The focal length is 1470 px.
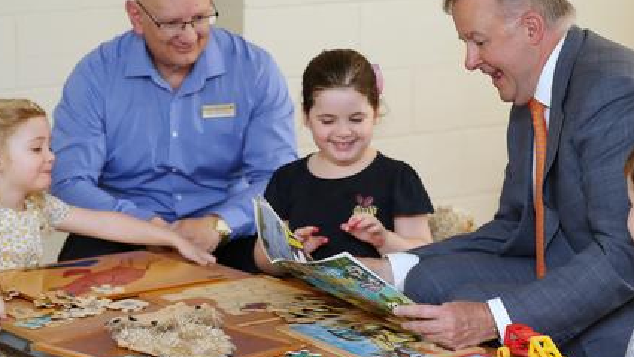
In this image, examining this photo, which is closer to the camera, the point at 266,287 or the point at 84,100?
the point at 266,287

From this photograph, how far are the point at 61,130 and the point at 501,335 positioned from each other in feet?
5.17

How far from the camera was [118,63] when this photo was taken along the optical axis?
3829mm

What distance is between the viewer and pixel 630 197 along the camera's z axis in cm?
259

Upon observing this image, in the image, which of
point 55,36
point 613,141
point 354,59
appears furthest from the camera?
point 55,36

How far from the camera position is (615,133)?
276 centimetres

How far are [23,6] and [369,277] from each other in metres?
2.22

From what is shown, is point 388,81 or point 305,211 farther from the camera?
point 388,81

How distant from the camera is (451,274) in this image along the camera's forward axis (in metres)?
3.12

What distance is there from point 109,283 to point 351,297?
1.84 ft

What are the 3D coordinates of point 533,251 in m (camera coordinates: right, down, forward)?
(0.46, 0.16, 3.12)

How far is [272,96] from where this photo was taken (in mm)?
3899

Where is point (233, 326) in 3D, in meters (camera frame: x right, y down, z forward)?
(-0.15, 0.27, 2.72)

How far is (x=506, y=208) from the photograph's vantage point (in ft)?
10.6

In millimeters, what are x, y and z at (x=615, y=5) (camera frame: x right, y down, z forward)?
(1150, -667, 5618)

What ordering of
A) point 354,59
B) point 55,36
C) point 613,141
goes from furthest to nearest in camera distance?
1. point 55,36
2. point 354,59
3. point 613,141

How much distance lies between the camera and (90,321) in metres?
2.77

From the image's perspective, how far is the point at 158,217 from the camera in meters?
3.76

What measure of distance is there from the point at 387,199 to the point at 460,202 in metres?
2.13

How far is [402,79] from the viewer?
5.16 meters

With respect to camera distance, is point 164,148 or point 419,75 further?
point 419,75

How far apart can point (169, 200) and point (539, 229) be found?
1.22 meters

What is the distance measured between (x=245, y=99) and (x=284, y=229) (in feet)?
3.44
